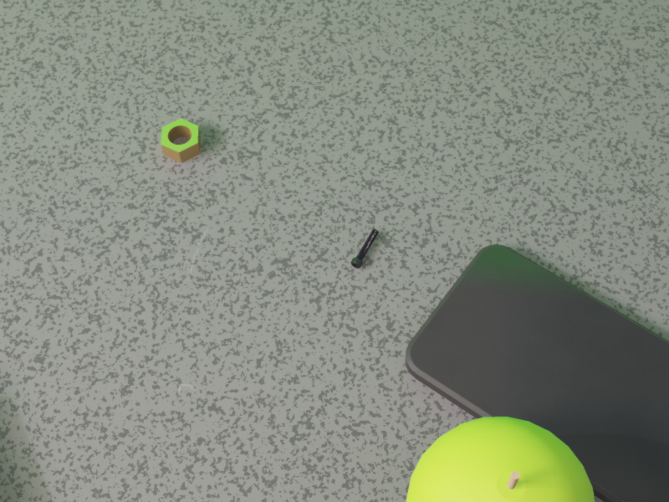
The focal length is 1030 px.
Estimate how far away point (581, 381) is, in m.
0.388
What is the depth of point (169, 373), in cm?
40.2
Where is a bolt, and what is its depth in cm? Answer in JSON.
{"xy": [364, 250], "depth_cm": 42.4}
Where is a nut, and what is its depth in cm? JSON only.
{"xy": [178, 132], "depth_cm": 45.6}
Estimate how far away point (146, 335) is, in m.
0.410
